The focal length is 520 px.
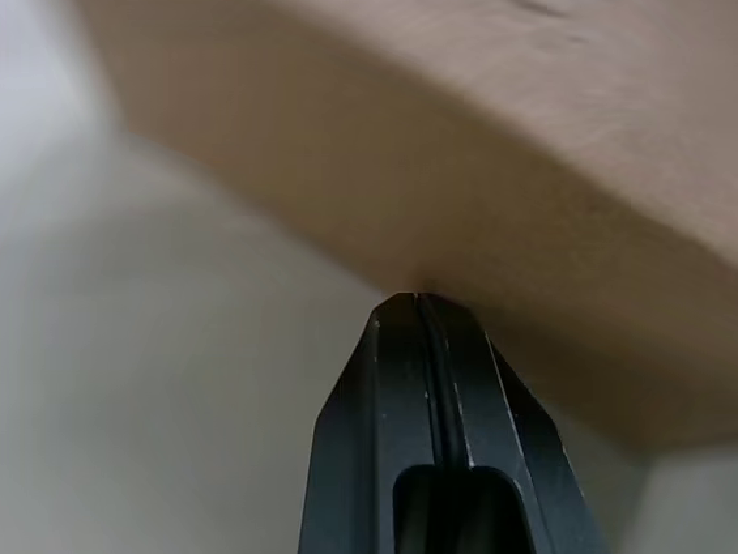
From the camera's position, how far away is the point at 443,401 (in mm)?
64

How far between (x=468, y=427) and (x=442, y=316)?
1.9 cm

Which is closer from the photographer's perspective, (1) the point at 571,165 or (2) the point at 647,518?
(1) the point at 571,165

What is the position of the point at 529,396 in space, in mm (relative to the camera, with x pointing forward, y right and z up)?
(66, 21, -16)

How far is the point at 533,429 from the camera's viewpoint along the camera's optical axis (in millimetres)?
62

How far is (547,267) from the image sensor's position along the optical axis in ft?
0.222

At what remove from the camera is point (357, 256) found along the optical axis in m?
0.098

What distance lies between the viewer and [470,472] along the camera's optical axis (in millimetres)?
58

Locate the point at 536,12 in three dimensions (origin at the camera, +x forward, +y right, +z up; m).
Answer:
(0.063, 0.021, 0.033)

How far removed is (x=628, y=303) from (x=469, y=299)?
0.085 ft

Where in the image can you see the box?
[485, 136]

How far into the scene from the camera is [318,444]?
6.1 centimetres

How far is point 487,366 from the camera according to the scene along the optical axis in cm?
6.8

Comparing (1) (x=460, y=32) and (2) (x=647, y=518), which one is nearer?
(1) (x=460, y=32)

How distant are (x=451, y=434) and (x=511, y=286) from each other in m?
0.026

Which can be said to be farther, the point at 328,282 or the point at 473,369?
the point at 328,282

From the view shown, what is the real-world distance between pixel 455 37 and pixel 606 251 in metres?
0.031

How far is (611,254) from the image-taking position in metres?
0.060
